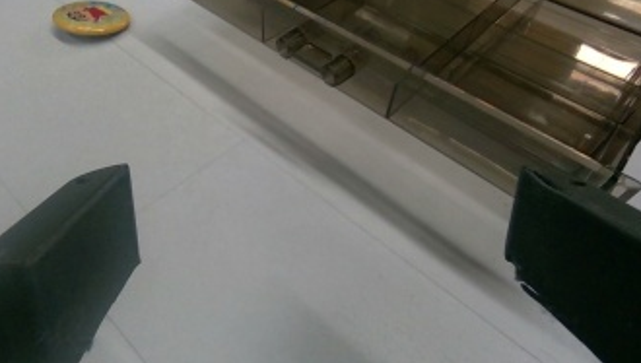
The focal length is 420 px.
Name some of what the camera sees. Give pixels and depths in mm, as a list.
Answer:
- badge (92, 18): 237 mm

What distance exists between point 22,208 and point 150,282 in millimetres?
66

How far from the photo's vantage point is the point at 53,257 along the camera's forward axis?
0.06 metres

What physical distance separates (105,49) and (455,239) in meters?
0.21

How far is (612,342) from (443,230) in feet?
0.37

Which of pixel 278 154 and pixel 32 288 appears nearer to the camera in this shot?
pixel 32 288

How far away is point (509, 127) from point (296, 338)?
0.10 metres

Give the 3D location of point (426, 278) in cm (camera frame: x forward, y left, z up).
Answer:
(17.3, -4.1, -3.8)

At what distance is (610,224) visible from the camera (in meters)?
0.07

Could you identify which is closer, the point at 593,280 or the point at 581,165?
the point at 593,280

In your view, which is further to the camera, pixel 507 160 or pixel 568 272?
pixel 507 160

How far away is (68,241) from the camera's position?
2.60 inches

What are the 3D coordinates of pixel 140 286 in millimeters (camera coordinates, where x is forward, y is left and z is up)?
(153, 67, -39)

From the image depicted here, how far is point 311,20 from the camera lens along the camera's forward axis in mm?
167

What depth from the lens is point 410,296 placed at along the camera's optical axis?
167mm

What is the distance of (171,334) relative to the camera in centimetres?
14.4

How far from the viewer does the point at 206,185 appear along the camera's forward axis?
0.18m

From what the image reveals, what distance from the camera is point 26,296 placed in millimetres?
58
